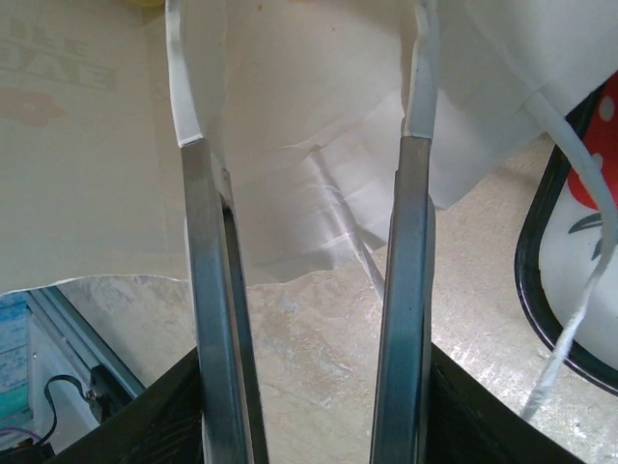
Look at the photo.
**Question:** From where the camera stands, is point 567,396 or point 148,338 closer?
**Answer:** Point 567,396.

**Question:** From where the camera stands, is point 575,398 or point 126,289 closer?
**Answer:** Point 575,398.

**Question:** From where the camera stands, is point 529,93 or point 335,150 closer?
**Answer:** Point 529,93.

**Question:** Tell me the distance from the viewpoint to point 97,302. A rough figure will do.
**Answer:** 16 inches.

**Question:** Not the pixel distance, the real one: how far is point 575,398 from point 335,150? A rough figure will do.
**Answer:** 6 inches.

